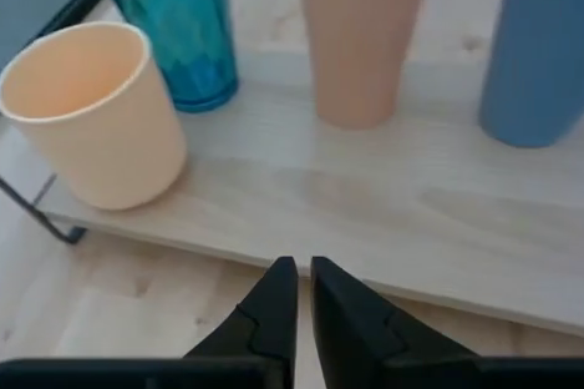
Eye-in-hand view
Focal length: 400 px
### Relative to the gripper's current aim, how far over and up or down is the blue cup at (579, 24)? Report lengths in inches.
5.3 right, 2.8 up

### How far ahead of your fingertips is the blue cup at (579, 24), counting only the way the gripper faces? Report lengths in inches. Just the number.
4.1

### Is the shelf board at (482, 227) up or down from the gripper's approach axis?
down

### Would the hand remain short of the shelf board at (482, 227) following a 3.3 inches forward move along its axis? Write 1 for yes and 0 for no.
1

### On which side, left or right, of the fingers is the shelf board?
right

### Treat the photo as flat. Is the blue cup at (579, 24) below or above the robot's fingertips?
above

